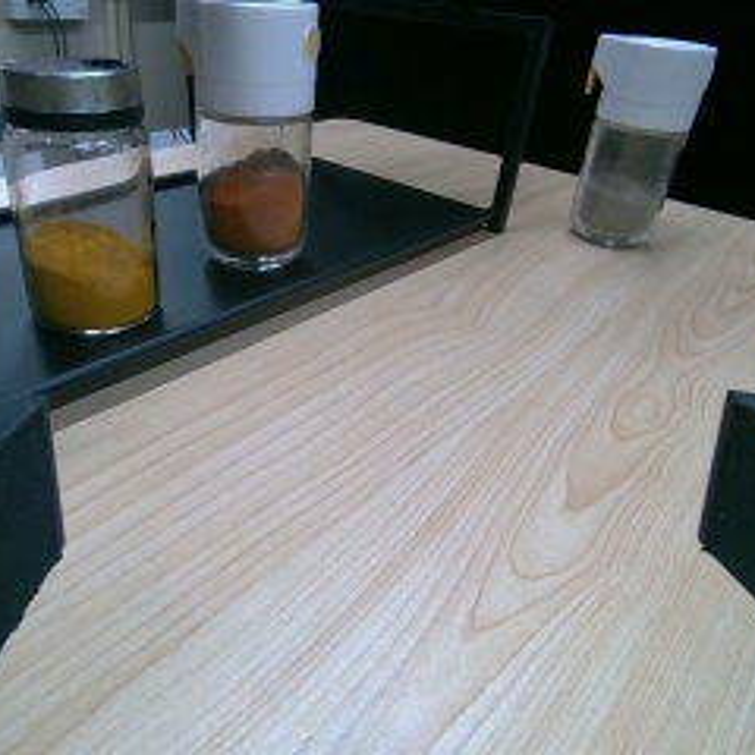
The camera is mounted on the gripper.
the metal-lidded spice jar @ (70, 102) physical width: 6.1 centimetres
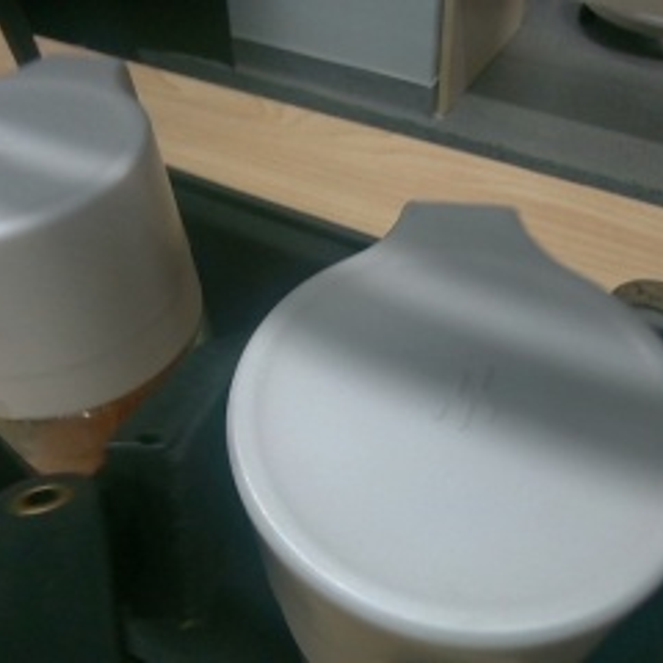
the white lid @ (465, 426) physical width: 6.1 centimetres
